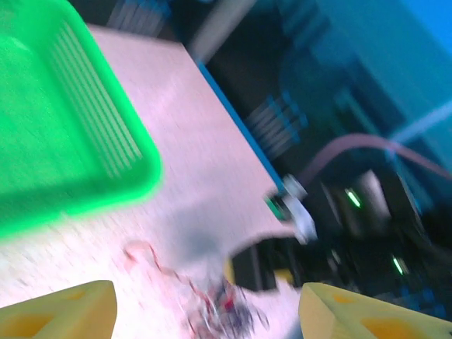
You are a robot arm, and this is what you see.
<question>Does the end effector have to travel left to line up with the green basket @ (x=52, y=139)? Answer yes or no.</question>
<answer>Yes.</answer>
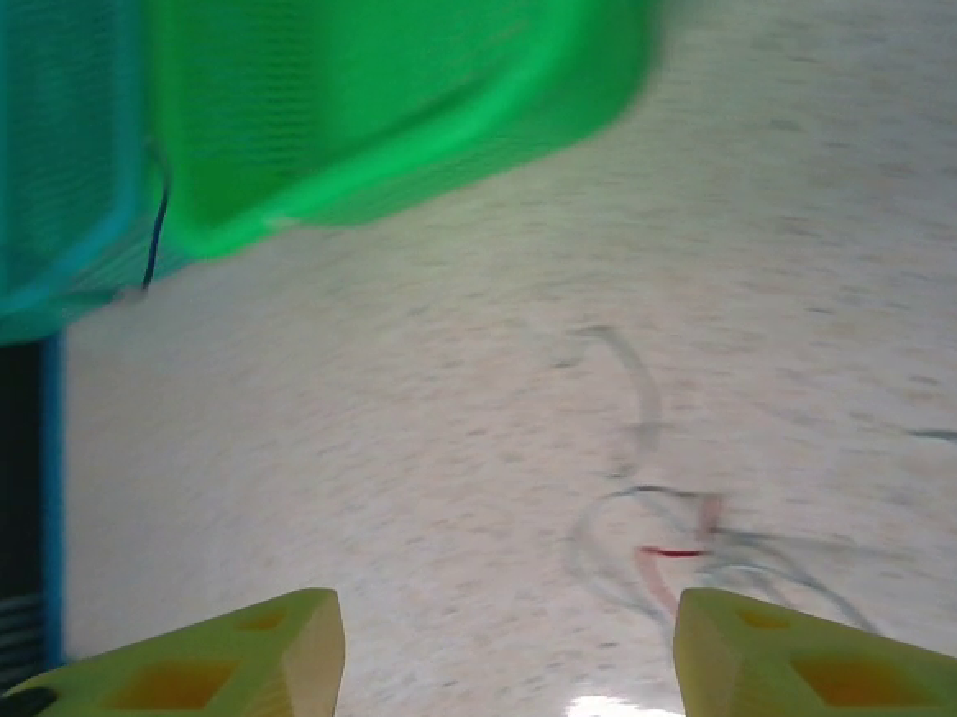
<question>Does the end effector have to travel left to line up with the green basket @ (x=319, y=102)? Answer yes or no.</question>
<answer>Yes.</answer>
